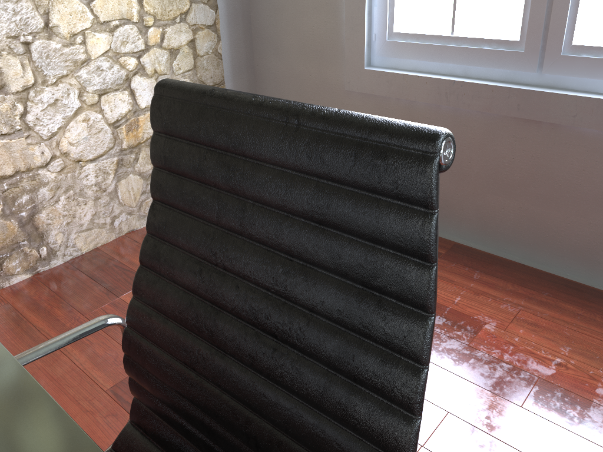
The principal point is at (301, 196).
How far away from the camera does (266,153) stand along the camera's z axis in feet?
1.90

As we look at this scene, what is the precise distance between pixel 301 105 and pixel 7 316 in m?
1.82

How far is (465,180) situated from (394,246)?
72.1 inches

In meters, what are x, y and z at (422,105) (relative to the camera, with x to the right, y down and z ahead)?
(0.52, -0.39, 2.24)

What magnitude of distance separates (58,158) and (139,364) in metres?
1.57

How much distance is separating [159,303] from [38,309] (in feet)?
4.79

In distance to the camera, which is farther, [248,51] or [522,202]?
[248,51]

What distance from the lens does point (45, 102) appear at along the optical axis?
6.63 ft

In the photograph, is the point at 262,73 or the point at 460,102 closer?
the point at 460,102

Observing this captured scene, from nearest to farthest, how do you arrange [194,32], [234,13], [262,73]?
1. [194,32]
2. [234,13]
3. [262,73]

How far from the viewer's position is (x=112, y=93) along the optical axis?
222 centimetres

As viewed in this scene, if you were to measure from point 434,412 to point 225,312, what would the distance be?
1.01 meters

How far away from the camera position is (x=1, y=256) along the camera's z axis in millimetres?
2049

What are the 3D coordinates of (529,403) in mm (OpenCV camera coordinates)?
(641, 581, 1465)

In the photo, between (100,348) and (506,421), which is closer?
(506,421)

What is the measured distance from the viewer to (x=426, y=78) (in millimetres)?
2170

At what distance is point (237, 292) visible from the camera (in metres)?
0.65

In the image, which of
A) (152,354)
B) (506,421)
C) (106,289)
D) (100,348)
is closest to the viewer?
(152,354)

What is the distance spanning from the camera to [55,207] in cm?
216

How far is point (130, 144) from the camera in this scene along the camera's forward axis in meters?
2.36

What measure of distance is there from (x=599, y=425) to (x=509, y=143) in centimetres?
104

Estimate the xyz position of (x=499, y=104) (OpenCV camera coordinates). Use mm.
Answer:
(762, -355, 2005)

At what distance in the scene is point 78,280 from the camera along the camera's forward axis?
2.12 metres
